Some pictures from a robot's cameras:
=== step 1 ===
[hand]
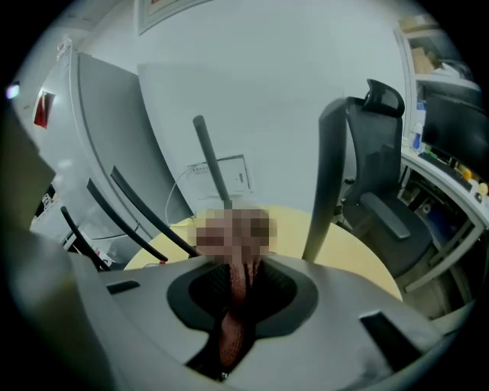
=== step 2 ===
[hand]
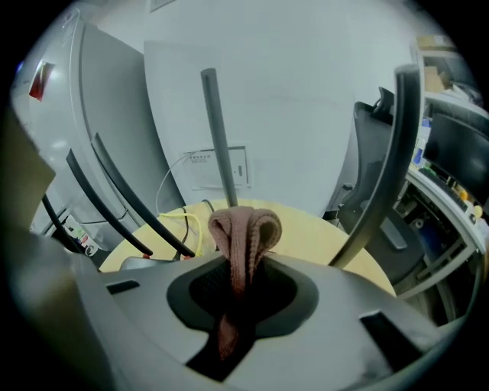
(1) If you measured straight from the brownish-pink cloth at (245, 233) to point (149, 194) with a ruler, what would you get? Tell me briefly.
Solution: Around 67.5 cm.
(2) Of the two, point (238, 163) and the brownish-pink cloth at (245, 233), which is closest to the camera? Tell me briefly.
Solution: Looks like the brownish-pink cloth at (245, 233).
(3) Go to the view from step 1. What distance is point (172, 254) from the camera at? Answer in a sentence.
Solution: Its depth is about 23.1 cm.
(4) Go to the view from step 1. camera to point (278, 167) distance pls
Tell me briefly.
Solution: Depth: 53.1 cm.
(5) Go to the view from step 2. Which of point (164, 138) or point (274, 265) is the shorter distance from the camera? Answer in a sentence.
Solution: Point (274, 265) is closer.
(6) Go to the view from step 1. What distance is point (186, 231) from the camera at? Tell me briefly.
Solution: Maybe 28.2 cm.
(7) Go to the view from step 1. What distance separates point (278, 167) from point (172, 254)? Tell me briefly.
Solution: About 52.3 cm, straight-line.
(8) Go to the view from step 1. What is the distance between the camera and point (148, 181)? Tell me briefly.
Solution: 51.9 cm, roughly.
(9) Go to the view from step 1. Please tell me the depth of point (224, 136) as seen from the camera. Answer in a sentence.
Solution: I'd say 45.9 cm.
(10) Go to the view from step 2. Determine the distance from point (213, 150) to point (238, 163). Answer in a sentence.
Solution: They're about 12.2 cm apart.
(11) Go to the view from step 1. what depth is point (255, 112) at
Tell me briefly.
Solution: 40.4 cm.
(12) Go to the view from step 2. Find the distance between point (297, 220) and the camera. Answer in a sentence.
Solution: It's about 23.3 cm away.
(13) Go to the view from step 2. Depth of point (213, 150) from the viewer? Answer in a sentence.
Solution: I'd estimate 46.9 cm.
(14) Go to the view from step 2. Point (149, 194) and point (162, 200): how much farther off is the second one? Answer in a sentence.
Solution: That's about 12.0 cm.
